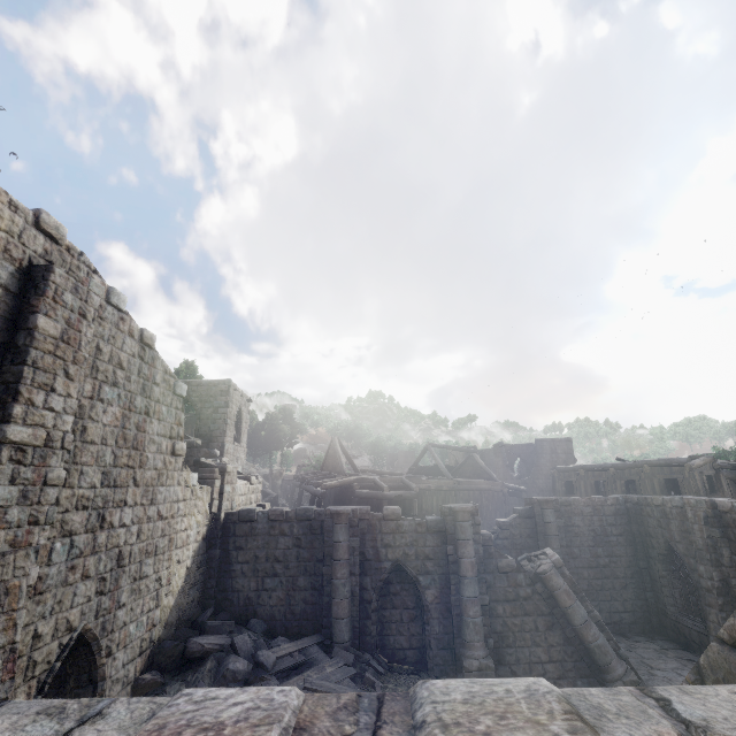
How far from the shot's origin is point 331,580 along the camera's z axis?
1342 centimetres

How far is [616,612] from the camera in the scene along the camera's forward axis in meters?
17.5

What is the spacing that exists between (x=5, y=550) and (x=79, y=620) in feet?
10.3

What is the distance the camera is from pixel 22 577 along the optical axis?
618 centimetres

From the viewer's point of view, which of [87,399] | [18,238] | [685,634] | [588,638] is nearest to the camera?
[18,238]

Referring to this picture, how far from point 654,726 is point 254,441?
72.6 metres

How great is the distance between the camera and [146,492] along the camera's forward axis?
1027 cm

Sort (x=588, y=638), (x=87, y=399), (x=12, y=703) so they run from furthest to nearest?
1. (x=588, y=638)
2. (x=87, y=399)
3. (x=12, y=703)

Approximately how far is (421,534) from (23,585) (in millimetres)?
11527

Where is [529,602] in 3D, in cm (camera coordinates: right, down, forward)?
(589, 854, 1342)

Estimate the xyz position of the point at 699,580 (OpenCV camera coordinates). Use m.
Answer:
(12.73, 8.14, 14.12)

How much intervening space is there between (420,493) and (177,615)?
66.4ft

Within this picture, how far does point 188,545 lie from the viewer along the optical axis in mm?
12414

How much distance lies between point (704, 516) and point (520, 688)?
18133mm

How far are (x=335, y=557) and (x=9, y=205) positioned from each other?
13151mm

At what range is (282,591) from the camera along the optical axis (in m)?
13.7

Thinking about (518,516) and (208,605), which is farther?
(518,516)

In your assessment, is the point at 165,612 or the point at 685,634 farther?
the point at 685,634

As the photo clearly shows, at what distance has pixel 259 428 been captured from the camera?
228ft

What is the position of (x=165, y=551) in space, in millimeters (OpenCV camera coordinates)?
(-6106, 5518, 11070)

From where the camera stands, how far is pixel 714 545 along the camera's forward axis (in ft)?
45.4

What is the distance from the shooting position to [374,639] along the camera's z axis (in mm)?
13188
